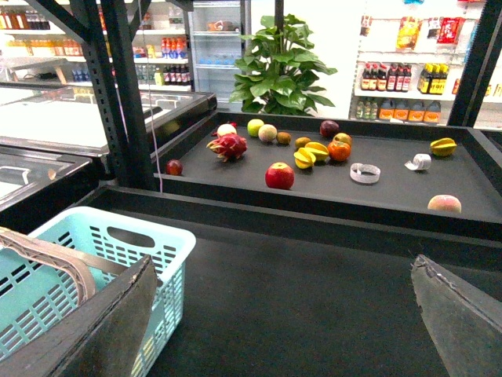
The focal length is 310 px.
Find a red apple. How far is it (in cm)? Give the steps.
Location: (279, 176)
Edges: (265, 175), (293, 175)
Span in pixels = 293 - 265 = 28 px
True span ≈ 8.9 cm
Depth = focal length · true span / span in pixels = 310 · 8.9 / 28 = 98.5 cm
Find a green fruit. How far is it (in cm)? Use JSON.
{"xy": [255, 125], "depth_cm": 140.0}
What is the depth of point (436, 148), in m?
1.178
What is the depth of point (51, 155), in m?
0.936
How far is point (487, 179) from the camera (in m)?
1.036
